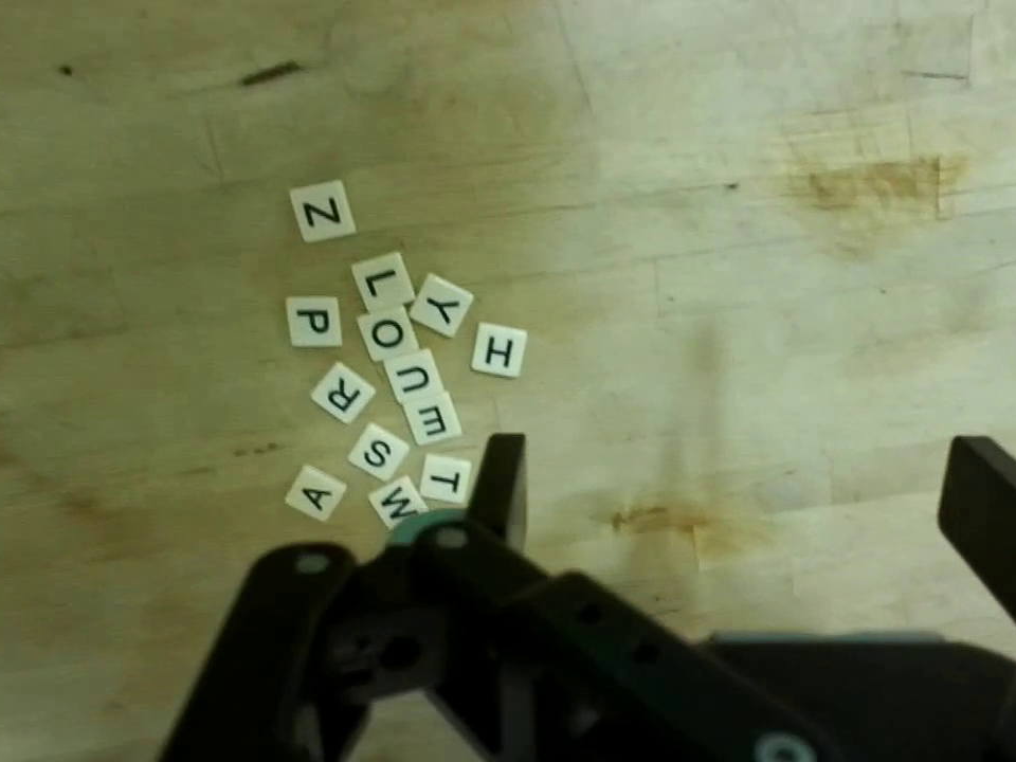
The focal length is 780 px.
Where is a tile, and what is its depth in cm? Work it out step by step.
Location: (323, 215)
Opposite edges: (316, 184), (328, 238)
Apparent size = sqrt((328 - 316)**2 + (238 - 184)**2) = 55 px
True size ~ 1.9 cm
Depth = focal length * true size / apparent size = 780 * 1.9 / 55 = 26.9 cm
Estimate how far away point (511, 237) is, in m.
0.29
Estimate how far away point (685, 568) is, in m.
0.34
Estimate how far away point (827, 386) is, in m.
0.32
